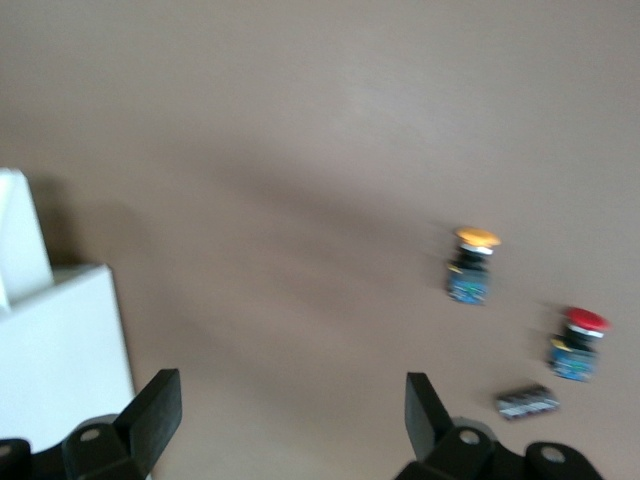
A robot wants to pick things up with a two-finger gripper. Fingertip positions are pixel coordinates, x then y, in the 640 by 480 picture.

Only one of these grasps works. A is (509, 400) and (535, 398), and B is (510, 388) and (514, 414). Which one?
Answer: B

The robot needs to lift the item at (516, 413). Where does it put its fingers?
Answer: [[491, 402], [554, 395]]

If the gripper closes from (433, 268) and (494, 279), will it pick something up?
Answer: Yes

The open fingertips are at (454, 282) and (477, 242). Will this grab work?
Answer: No

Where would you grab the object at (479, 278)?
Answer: [[440, 260], [492, 265]]

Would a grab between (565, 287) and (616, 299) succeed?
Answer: No

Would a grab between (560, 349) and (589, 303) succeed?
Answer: No

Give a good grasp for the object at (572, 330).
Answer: [[546, 337], [594, 346]]

